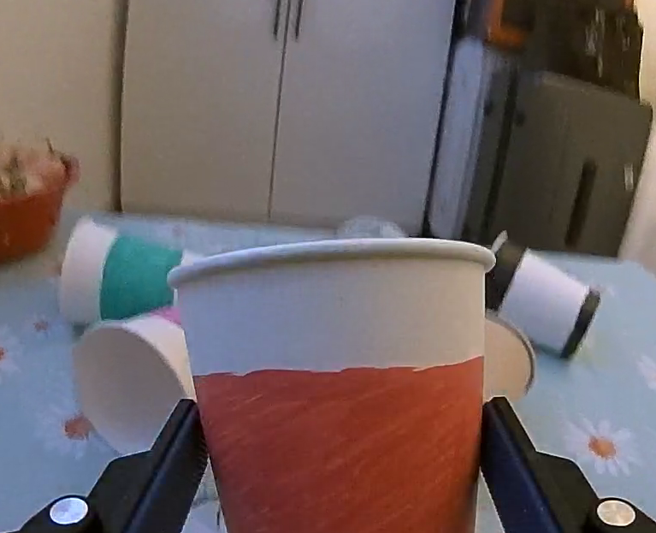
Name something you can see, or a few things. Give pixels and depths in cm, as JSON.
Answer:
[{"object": "orange-and-white paper cup", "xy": [339, 456], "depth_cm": 8.7}]

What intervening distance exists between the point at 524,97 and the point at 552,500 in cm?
122.9

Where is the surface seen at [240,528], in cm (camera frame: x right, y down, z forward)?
(-1.8, 5.3, 9.7)

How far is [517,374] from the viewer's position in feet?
0.867

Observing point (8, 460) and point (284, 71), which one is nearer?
point (8, 460)

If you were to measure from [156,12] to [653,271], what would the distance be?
157.1 centimetres

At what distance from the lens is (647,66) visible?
1.152m

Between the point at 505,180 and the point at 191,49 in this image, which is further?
the point at 191,49

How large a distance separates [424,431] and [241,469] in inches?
1.38

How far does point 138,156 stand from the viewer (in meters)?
1.611

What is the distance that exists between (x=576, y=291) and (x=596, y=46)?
3.273ft

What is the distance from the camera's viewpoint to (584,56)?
1.080 metres

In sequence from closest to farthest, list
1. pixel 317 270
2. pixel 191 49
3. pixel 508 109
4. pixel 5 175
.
pixel 317 270 → pixel 5 175 → pixel 508 109 → pixel 191 49

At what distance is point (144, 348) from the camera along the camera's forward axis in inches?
8.53

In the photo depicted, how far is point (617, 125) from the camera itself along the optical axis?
1100 millimetres

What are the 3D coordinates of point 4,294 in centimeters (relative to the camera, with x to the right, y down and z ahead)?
(-26.0, 2.1, 36.8)

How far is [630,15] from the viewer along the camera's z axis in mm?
1077

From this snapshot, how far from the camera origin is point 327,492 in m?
0.088
